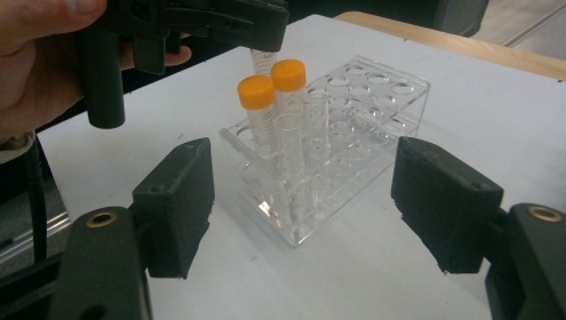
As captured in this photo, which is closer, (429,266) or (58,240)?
(429,266)

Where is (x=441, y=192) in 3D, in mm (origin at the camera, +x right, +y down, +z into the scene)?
(40, 8, 73)

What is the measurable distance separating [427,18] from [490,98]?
1.247 m

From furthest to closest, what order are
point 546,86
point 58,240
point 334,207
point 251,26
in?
point 58,240, point 546,86, point 334,207, point 251,26

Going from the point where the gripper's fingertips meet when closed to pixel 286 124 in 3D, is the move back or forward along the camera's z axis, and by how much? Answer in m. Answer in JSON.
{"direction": "forward", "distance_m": 0.071}

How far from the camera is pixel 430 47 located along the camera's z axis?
42.3 centimetres

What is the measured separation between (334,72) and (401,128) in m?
0.089

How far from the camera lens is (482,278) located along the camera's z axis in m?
0.192

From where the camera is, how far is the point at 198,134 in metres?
0.336

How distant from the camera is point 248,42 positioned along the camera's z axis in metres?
0.162

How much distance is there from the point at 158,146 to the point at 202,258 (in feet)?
0.520

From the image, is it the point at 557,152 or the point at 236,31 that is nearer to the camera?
the point at 236,31

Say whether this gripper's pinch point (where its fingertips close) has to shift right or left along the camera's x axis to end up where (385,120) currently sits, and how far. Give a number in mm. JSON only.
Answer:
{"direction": "right", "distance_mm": 66}

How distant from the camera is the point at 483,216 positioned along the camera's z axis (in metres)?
0.067

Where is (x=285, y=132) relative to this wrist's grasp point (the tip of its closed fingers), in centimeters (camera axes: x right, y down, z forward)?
(-0.7, -2.4, 7.3)

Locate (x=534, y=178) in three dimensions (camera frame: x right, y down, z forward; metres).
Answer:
(0.212, 0.015, 0.243)

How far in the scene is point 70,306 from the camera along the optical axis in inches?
1.84

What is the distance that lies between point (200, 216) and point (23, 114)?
0.161 metres

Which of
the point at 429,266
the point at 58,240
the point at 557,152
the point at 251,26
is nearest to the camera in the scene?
the point at 251,26

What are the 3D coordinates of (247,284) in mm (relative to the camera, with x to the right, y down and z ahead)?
(-25, 89, 206)

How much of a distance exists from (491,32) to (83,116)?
240.2 centimetres

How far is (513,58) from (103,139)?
0.566 meters

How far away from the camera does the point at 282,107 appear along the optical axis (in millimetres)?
182

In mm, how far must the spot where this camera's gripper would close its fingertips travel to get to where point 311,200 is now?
94

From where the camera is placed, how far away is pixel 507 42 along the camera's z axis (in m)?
1.820

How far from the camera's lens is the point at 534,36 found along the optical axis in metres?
1.837

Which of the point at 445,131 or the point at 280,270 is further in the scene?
the point at 445,131
